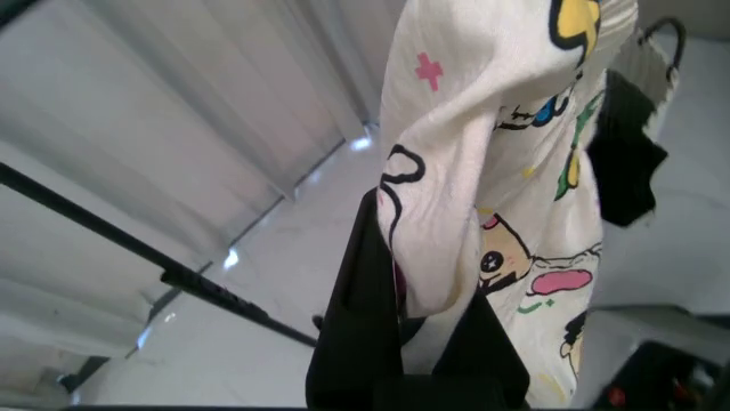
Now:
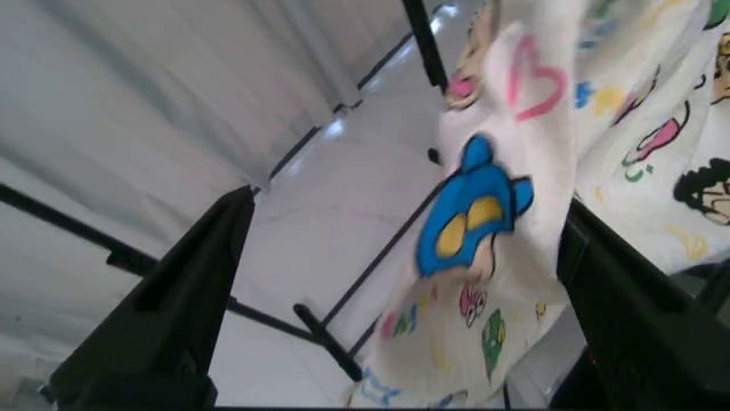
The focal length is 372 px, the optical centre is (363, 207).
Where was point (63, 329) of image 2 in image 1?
[88, 323]
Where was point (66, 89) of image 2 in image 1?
[113, 98]
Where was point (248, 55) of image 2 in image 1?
[283, 71]
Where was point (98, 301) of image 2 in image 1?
[122, 298]
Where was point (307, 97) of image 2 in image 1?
[335, 113]
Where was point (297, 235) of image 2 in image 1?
[318, 247]
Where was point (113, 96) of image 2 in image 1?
[155, 105]
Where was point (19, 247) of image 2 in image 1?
[56, 243]
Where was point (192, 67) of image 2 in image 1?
[230, 81]
